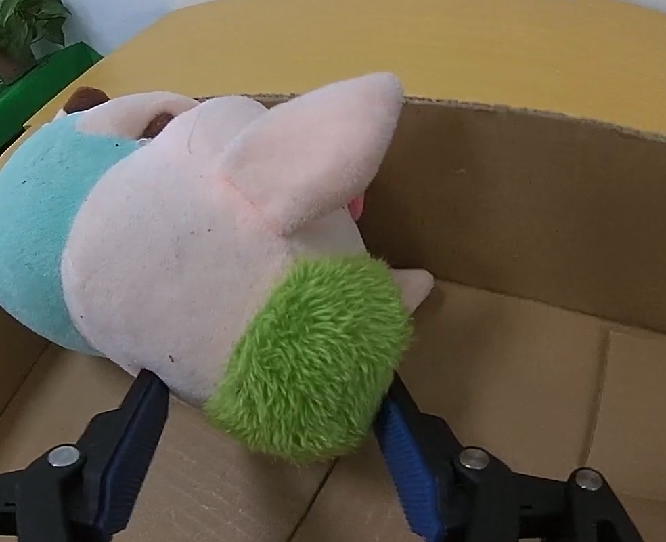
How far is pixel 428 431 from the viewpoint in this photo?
0.287ft

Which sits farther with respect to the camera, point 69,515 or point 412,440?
point 412,440

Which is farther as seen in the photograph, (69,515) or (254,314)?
(254,314)

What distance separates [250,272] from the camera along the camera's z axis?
91 mm

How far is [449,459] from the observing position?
7.8cm

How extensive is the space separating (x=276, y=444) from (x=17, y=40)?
1.084 meters

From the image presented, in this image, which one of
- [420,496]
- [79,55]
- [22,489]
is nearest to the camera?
[22,489]

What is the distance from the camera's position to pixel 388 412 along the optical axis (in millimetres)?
98

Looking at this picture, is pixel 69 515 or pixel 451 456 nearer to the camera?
pixel 69 515

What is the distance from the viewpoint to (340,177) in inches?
3.43

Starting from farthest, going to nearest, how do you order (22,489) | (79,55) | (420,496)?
(79,55) → (420,496) → (22,489)

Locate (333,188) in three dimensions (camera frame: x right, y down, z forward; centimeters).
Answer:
(0.0, -1.8, 8.8)

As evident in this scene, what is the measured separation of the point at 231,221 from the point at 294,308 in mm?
24

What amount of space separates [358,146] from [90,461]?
8.7 centimetres

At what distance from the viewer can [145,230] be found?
0.293 ft

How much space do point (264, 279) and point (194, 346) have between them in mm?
23

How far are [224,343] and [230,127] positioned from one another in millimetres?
52

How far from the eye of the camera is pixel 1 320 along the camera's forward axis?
0.515ft

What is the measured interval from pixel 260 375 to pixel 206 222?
0.036 meters

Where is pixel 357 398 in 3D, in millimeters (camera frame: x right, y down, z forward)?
(6, 29, 91)

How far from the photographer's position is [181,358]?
9.3cm

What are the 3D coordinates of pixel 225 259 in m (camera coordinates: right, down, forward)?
(-0.024, -0.002, 0.090)

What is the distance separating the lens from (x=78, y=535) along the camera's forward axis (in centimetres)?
5.3
